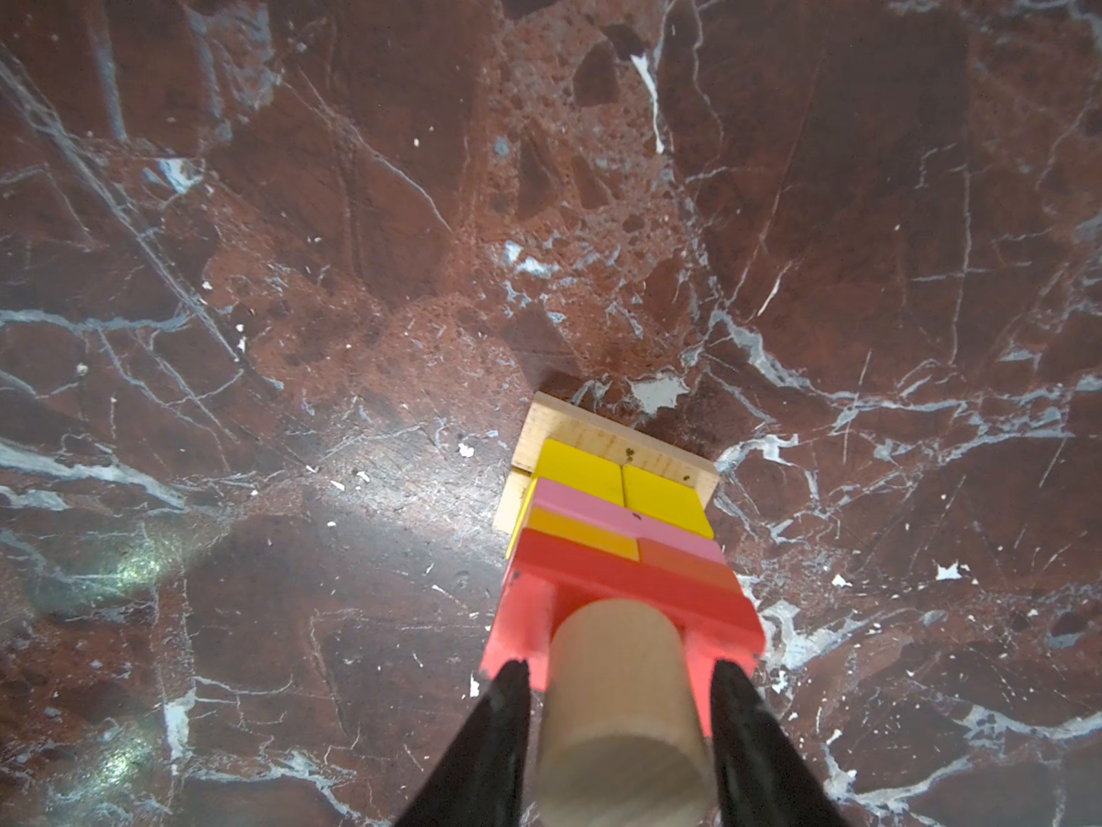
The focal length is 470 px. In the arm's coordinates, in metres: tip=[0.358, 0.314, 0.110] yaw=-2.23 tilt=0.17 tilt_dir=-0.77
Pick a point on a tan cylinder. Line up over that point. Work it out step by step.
Tan cylinder: pixel (625, 756)
Going straight down, the gripper lands at: (609, 683)
Error right in the image ≈ 0.002 m
Error up in the image ≈ 0.005 m, after correcting for the viewing angle (in raw pixels, the point is below the landing spot)
Image right, in the arm's axes = (cos(yaw), sin(yaw)) = (cos(-2.23), sin(-2.23)) = (-0.612, -0.790)
Image up, in the arm's axes = (-sin(yaw), cos(yaw)) = (0.790, -0.612)
Move = error right × image right + error up × image up = 0.002 × (-0.612, -0.790) + 0.005 × (0.790, -0.612) = (0.003, -0.005) m
New position = tip + move = (0.358, 0.314) + (0.003, -0.005) = (0.361, 0.309) m
Distance to move = √(0.003² + (-0.005)²) = 0.006 m
Lined up to begin with (within 0.02 m)? 0.006 < 0.02, so yes
